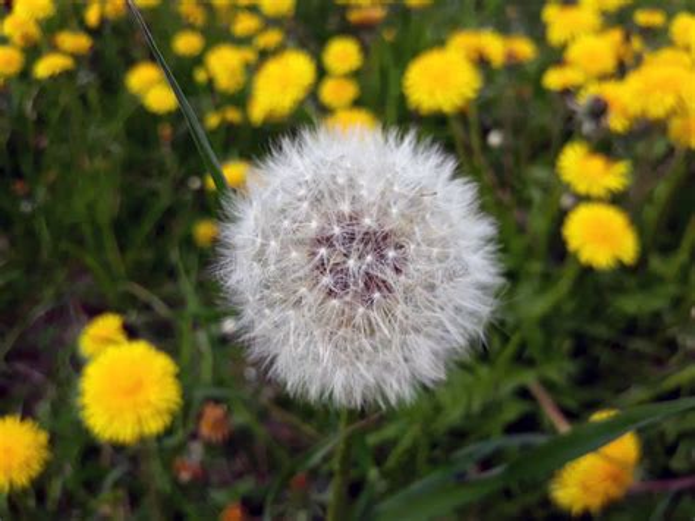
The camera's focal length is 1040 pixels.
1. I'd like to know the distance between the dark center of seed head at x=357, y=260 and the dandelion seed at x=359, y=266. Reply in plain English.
The 3D distance between the dark center of seed head at x=357, y=260 and the dandelion seed at x=359, y=266 comes to 0.1 cm.
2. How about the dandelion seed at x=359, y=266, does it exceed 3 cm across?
Yes.
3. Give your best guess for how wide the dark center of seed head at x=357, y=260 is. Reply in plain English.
A grasp on the dark center of seed head at x=357, y=260 requires a jaw opening of about 1.6 cm.
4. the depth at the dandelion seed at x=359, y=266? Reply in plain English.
The dandelion seed at x=359, y=266 is at a depth of 17.5 cm.
